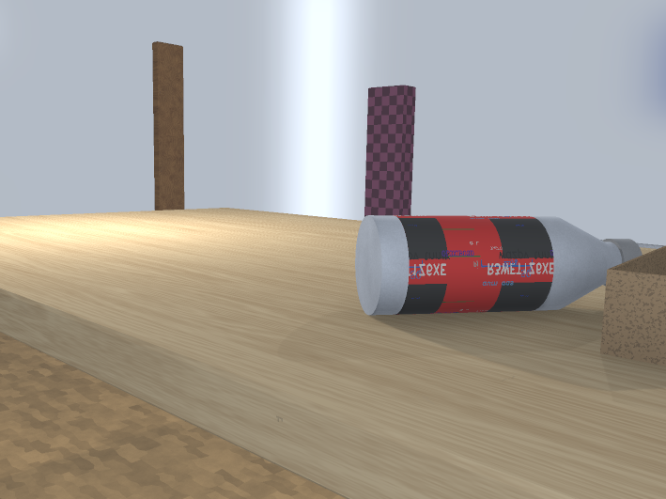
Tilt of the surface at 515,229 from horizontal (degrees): 37 deg
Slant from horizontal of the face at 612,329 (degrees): 90 deg
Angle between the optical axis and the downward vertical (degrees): 83 deg
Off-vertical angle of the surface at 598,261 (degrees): 10 deg
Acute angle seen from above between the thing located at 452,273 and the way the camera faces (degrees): 77 deg
